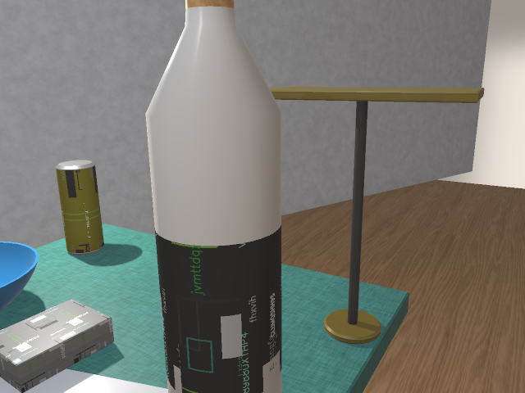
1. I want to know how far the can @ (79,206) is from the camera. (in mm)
About 648 millimetres
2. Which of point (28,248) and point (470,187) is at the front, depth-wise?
Point (28,248)
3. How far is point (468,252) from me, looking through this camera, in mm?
About 2700 millimetres
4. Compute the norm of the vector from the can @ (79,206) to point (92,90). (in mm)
About 2035 millimetres
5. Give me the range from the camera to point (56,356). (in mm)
About 401 millimetres
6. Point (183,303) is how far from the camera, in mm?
About 294 millimetres
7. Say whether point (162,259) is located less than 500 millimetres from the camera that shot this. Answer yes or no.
Yes
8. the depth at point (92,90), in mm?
About 2477 millimetres
